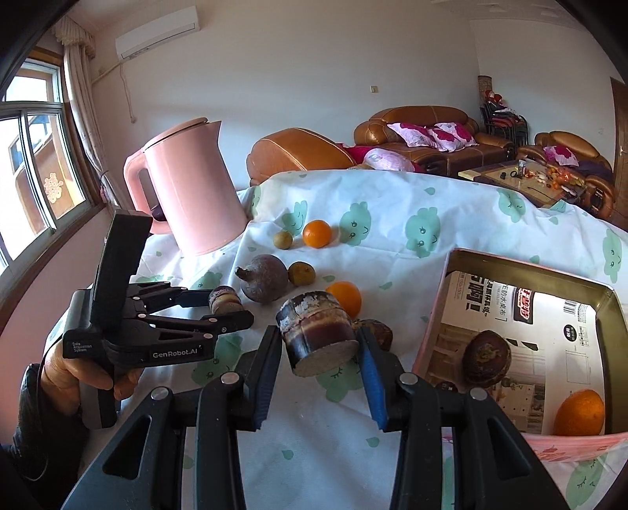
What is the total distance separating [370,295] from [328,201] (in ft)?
0.56

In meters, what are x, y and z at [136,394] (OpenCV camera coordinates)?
(-0.178, 0.122, 0.164)

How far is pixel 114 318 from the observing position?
118 mm

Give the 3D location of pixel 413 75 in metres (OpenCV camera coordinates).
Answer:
(1.262, -2.541, 2.175)

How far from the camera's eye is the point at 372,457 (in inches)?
4.48

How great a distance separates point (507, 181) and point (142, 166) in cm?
180.3

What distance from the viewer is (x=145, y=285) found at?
8.55 inches

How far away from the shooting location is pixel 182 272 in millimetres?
342

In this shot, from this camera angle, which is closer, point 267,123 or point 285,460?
point 285,460

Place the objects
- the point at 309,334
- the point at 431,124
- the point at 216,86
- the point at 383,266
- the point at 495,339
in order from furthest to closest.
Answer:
the point at 431,124 → the point at 216,86 → the point at 383,266 → the point at 495,339 → the point at 309,334

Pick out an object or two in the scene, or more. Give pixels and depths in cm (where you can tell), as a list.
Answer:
- open tin box (522, 271): 15.7 cm
- orange (579, 412)
- brown fruit (487, 359): 12.1 cm

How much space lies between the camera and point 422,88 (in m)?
2.30

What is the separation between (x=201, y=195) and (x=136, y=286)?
0.617 feet

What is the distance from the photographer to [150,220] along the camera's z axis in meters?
0.12

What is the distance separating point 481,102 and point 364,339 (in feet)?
15.20

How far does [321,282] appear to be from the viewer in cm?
25.9

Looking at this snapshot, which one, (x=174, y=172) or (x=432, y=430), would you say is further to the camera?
(x=174, y=172)

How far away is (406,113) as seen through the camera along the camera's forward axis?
7.213ft
